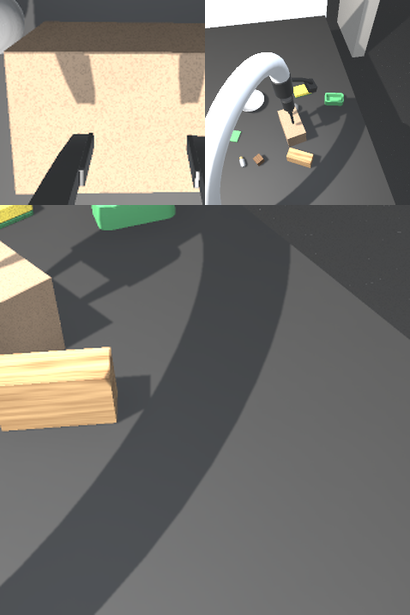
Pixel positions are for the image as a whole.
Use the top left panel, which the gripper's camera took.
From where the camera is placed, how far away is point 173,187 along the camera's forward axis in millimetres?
206

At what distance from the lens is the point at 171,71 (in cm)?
18.0

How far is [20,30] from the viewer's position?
0.780ft

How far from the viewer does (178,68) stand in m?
0.18
